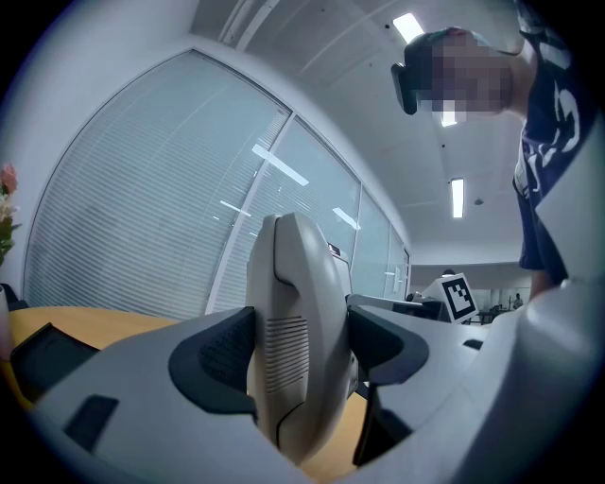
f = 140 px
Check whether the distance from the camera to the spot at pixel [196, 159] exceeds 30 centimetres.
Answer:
yes
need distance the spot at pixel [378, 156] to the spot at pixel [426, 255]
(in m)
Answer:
3.012 metres
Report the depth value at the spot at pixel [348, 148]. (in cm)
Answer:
151.5 centimetres
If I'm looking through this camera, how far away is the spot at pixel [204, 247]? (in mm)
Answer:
607 millimetres
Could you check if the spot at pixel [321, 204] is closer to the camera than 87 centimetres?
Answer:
no
